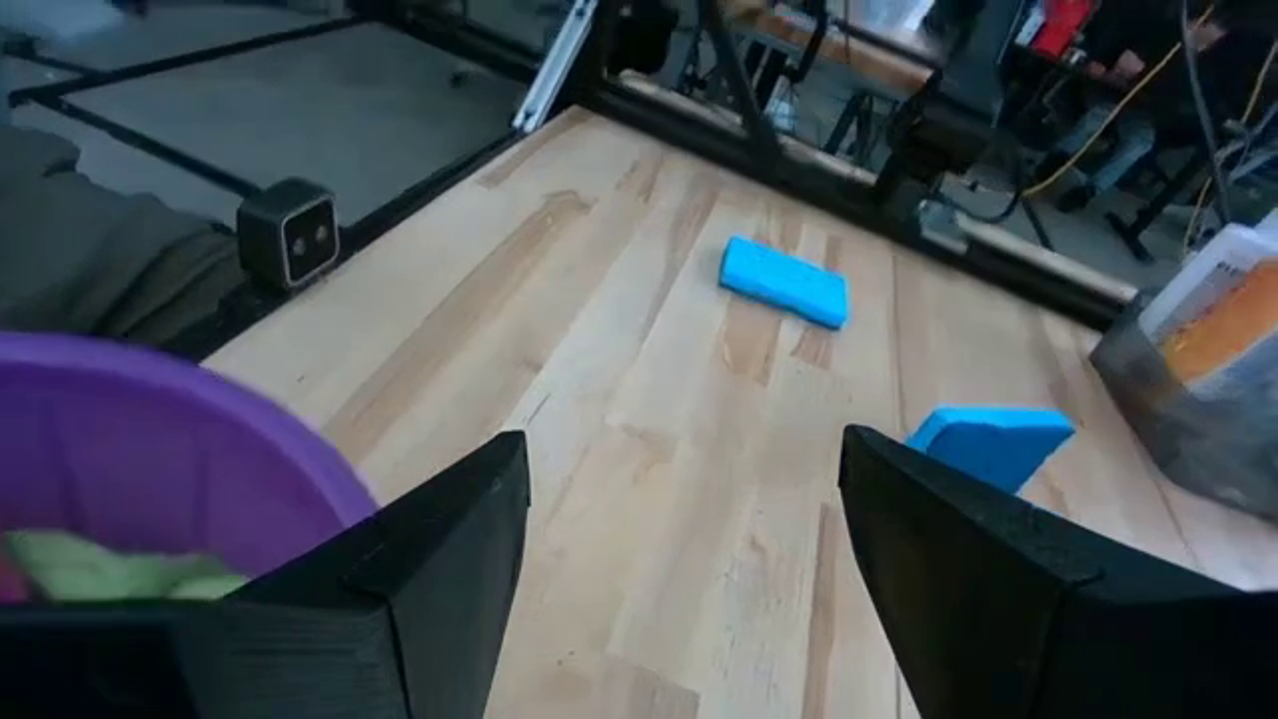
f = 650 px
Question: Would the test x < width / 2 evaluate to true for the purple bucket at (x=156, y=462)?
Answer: Yes.

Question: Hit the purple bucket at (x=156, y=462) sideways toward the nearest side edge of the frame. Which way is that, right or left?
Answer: Left.

